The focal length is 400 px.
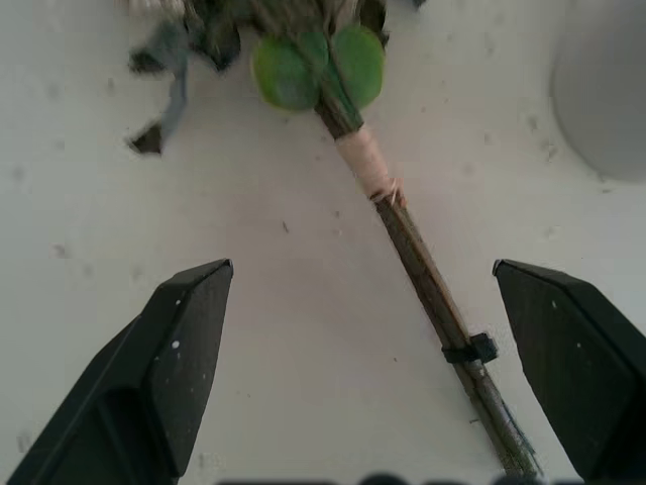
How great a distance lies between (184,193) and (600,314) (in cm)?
12.4

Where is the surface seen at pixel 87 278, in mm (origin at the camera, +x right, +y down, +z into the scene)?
(-83, 12, 140)

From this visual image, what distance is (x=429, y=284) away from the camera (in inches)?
5.26

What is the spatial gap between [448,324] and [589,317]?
67mm

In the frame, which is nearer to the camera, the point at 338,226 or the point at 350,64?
the point at 350,64

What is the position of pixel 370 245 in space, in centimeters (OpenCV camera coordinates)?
(1.8, 0.0, 14.5)

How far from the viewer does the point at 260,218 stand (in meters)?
0.140

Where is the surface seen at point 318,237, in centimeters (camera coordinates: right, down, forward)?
(-0.1, -0.2, 14.2)

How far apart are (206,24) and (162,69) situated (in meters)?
0.021

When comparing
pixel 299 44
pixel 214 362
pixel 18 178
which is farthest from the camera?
pixel 18 178

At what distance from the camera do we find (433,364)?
0.145 metres

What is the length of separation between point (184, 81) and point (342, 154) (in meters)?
0.059

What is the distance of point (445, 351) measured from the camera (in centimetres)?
13.7

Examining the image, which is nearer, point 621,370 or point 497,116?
point 621,370

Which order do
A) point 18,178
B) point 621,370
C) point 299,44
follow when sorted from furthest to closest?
point 18,178
point 299,44
point 621,370

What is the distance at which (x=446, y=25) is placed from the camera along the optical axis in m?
0.156

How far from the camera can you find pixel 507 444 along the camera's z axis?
137 mm

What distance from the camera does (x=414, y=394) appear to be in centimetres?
14.4

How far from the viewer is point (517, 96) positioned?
157 mm

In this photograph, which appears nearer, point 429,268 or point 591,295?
point 591,295

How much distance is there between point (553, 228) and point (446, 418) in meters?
0.083

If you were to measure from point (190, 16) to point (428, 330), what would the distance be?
0.131 metres

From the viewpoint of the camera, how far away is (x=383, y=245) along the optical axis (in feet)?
0.477
